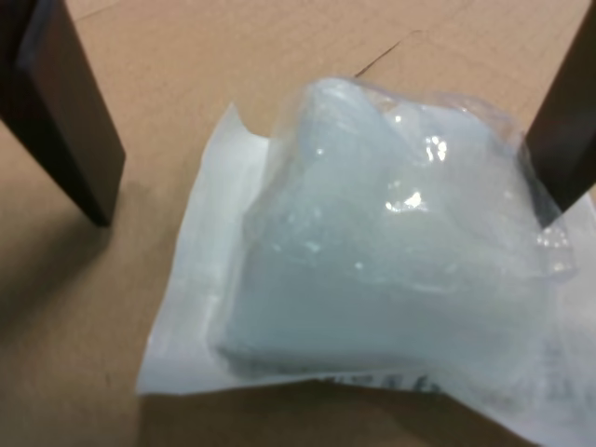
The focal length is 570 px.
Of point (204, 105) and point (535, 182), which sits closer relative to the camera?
point (535, 182)

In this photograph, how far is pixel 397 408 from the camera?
0.100m

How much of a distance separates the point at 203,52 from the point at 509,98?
9.0cm

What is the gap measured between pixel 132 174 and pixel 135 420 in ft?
0.187

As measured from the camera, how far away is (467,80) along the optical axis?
0.174 metres

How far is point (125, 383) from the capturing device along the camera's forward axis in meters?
0.098

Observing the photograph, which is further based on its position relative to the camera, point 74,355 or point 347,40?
point 347,40

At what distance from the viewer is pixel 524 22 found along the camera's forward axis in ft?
0.669

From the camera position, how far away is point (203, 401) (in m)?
0.096

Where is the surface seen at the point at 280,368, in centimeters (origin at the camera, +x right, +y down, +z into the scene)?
(-0.3, 2.4, 9.4)

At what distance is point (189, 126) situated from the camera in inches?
5.65

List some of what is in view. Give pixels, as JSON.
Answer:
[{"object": "cotton packet", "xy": [391, 270]}]

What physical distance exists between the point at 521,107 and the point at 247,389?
11.9 cm

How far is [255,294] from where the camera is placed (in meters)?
0.096

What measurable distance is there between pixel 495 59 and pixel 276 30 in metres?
0.070

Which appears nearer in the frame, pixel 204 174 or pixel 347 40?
pixel 204 174

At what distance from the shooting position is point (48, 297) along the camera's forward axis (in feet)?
0.349

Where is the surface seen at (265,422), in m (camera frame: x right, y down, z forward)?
(-0.006, 0.033, 0.096)
